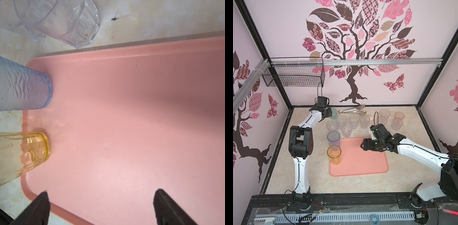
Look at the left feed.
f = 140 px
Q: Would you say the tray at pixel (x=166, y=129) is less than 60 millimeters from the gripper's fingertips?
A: Nope
